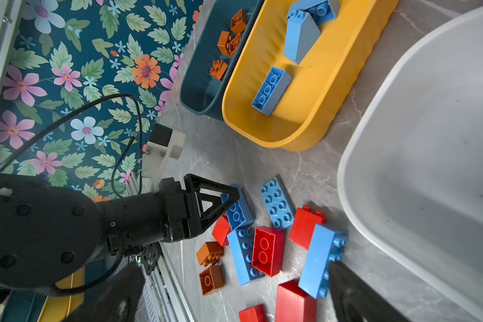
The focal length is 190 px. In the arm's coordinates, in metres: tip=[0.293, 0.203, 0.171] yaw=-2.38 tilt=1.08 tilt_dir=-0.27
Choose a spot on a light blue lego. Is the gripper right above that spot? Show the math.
Light blue lego: at (328, 240)
Where the gripper would land: (335, 260)
Offset right in the image ≈ 0.007 m (as if seen from straight overhead; perspective puts the point's pixel left of the landing spot)
Offset up in the image ≈ 0.019 m
Image right, in the arm's axes = (cos(yaw), sin(yaw)) = (cos(-2.38), sin(-2.38)) = (-0.724, -0.690)
Image up, in the arm's axes = (-sin(yaw), cos(yaw)) = (0.690, -0.724)
Move = offset right × image right + offset up × image up = 0.007 × (-0.724, -0.690) + 0.019 × (0.690, -0.724) = (0.008, -0.019) m
Target = tip + move = (0.293, 0.203) + (0.008, -0.019) = (0.301, 0.184) m
Length of the move = √(0.008² + (-0.019)²) = 0.021 m
Lined up (within 0.02 m)? 0.021 ≥ 0.02, so no
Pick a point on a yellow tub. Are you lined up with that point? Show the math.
Yellow tub: at (362, 25)
Where the gripper would land: (335, 260)
Offset right in the image ≈ 0.082 m
Offset up in the image ≈ 0.186 m
Image right, in the arm's axes = (cos(yaw), sin(yaw)) = (cos(-2.38), sin(-2.38)) = (-0.724, -0.690)
Image up, in the arm's axes = (-sin(yaw), cos(yaw)) = (0.690, -0.724)
Move = offset right × image right + offset up × image up = 0.082 × (-0.724, -0.690) + 0.186 × (0.690, -0.724) = (0.069, -0.191) m
Target = tip + move = (0.293, 0.203) + (0.069, -0.191) = (0.362, 0.012) m
Length of the move = √(0.069² + (-0.191)²) = 0.203 m
Lined up (within 0.02 m)? 0.203 ≥ 0.02, so no
